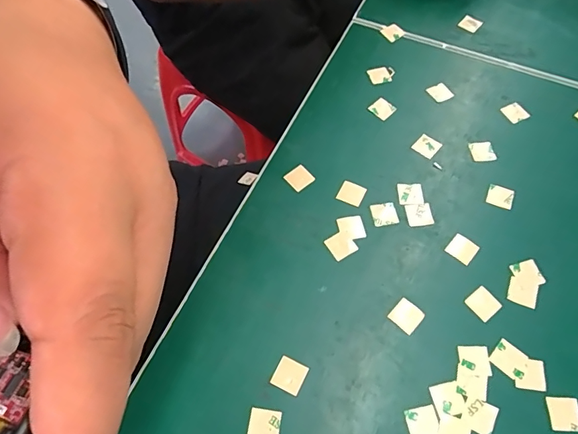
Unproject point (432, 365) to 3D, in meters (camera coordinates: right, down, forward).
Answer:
(0.076, 0.078, 0.228)

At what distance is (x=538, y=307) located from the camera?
24.1 centimetres

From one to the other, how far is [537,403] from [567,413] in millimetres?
14

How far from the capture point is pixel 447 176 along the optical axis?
287 millimetres

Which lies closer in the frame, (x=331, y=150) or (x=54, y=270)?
(x=54, y=270)

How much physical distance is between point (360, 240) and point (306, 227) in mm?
34

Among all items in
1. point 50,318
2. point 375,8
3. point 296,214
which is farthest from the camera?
point 375,8

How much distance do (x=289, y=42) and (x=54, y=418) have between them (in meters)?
0.607

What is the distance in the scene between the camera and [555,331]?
0.235 meters

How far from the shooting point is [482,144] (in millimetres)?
297

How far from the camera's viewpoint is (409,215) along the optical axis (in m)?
0.272

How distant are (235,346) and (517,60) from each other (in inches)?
11.80

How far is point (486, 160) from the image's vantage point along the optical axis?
29.3cm

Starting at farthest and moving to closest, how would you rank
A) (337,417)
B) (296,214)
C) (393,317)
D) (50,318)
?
1. (296,214)
2. (393,317)
3. (337,417)
4. (50,318)

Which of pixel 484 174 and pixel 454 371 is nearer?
pixel 454 371

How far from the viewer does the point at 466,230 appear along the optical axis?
0.266 metres

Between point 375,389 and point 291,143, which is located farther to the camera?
point 291,143

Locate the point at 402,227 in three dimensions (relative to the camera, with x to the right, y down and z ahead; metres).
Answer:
(0.070, 0.007, 0.269)

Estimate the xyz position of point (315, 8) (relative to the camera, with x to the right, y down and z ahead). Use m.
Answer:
(0.041, -0.324, 0.683)

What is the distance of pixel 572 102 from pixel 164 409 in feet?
1.107

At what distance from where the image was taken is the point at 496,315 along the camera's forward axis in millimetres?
240

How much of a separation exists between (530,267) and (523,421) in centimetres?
8.5

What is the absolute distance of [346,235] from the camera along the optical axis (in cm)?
26.6
